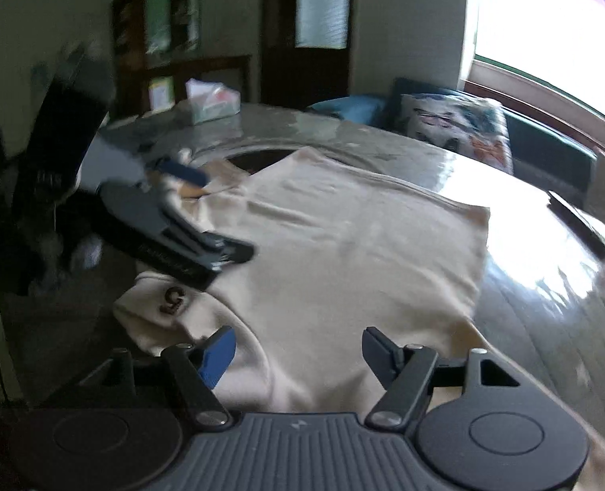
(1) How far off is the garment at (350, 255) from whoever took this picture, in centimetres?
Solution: Around 25.2 cm.
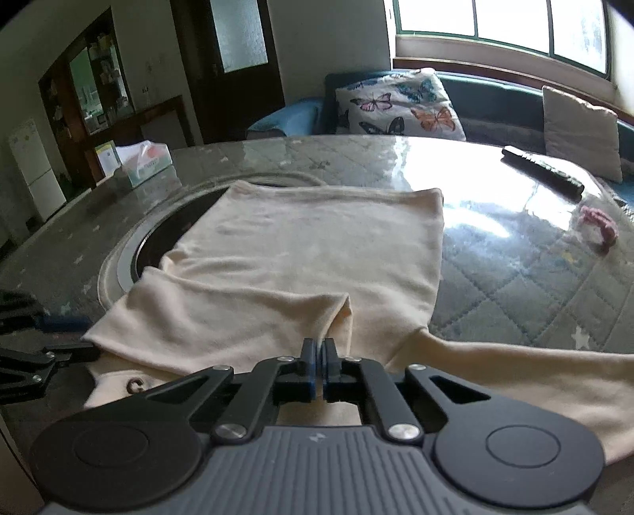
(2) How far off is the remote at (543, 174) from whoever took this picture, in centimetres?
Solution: Around 35.7 cm.
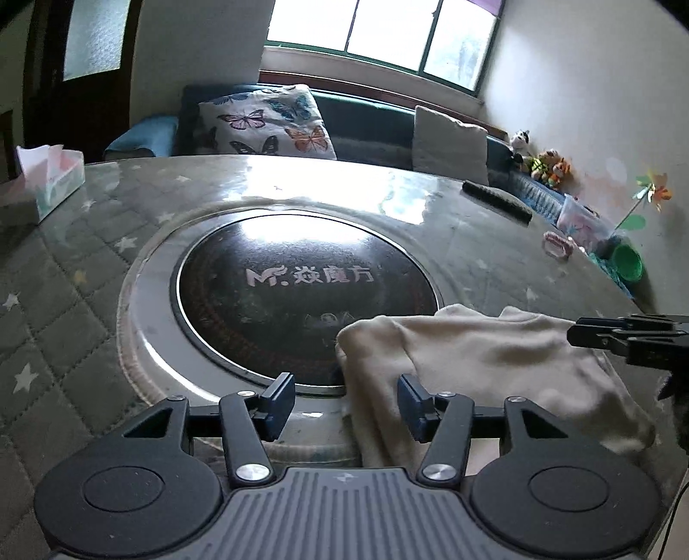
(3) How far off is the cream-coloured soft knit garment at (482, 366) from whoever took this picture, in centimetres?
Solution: Around 19.6 cm.
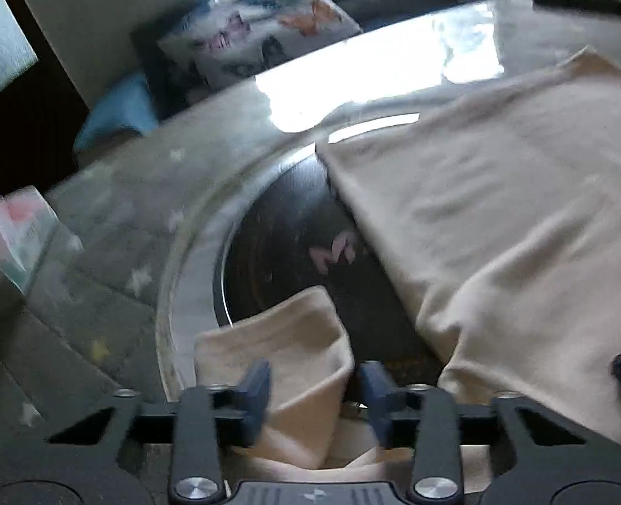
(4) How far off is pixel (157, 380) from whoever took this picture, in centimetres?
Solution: Around 21.7 cm.
